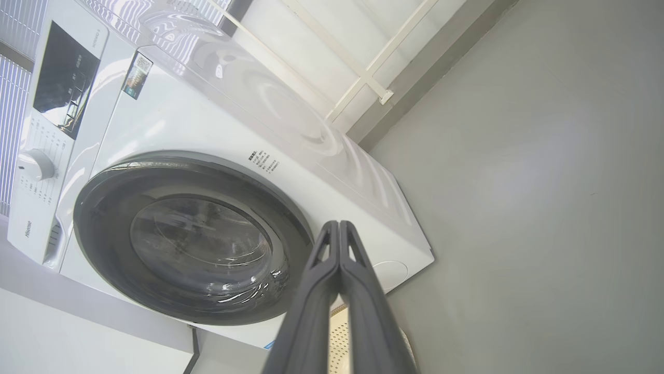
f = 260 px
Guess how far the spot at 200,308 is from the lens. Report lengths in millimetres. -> 638 millimetres
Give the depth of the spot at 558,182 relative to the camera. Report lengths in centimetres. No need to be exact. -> 51 centimetres
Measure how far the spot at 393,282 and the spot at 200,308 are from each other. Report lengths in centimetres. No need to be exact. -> 50 centimetres
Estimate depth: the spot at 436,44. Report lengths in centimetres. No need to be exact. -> 117 centimetres
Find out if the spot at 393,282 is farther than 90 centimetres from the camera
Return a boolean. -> false
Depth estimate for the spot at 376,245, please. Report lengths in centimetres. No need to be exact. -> 58 centimetres
